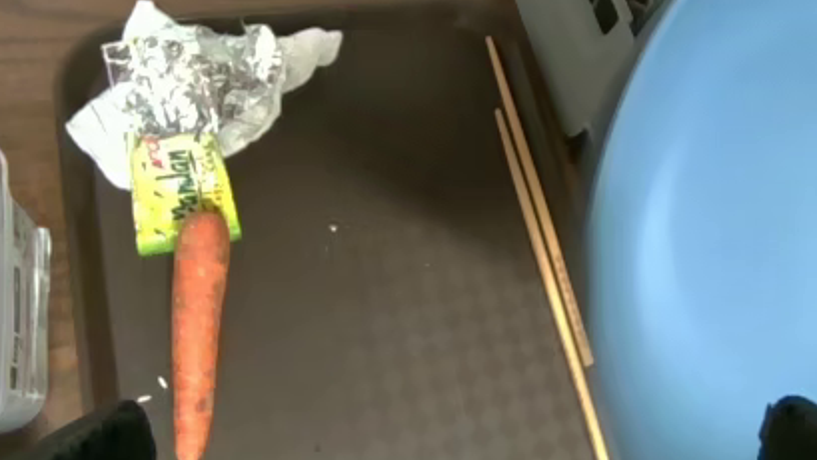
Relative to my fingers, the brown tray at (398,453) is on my left.
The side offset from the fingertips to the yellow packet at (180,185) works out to 16.1 centimeters to the left.
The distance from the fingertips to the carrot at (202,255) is 29.1 centimeters.
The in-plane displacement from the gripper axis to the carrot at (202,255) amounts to 13.9 centimeters to the left and 10.7 centimeters down.
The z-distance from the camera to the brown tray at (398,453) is 36.8 centimeters.
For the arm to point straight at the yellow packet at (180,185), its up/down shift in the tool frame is 8.3 centimeters down.
